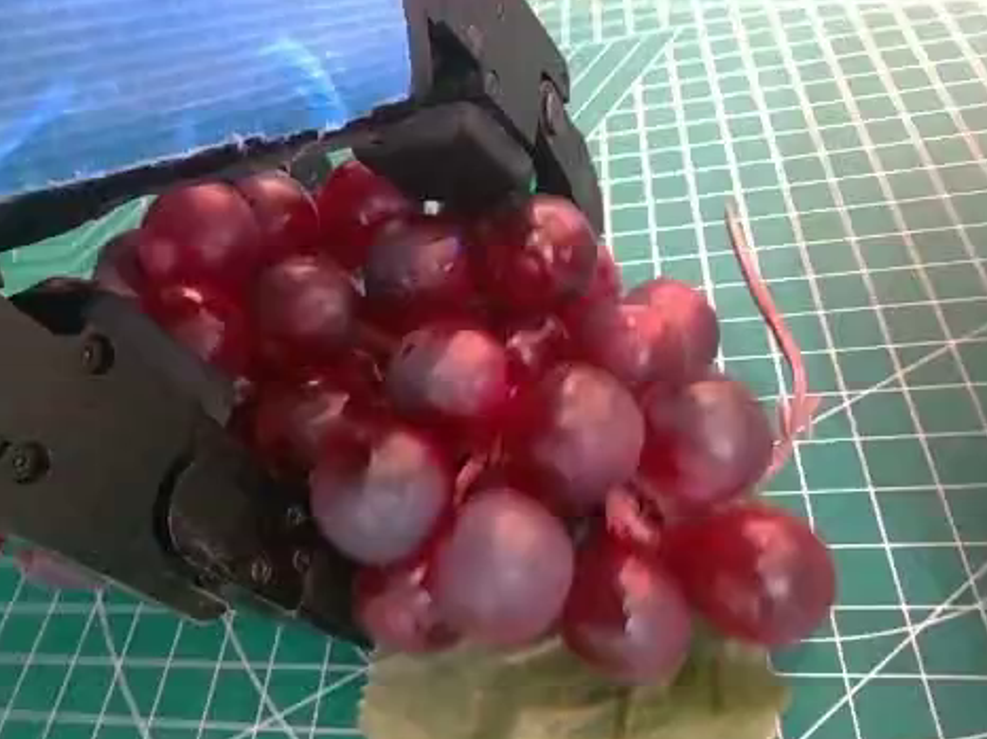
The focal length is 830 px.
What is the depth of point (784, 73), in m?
0.23
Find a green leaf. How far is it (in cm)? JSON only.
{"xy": [558, 737], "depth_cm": 12.2}
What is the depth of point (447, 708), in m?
0.13
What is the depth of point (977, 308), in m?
0.16
